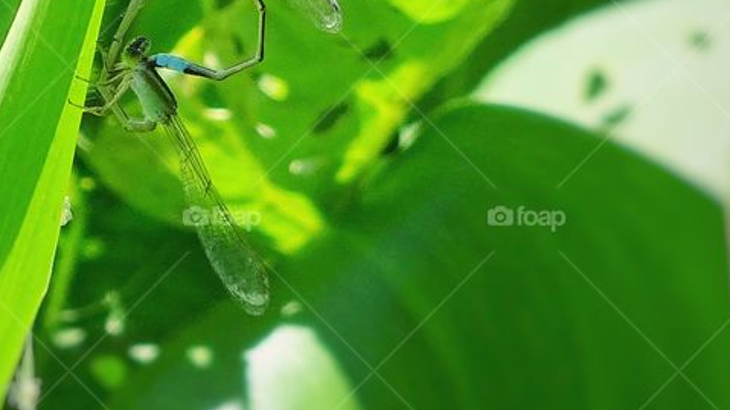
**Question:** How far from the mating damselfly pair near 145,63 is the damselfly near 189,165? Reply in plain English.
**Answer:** Roughly 0.01 m in a straight line.

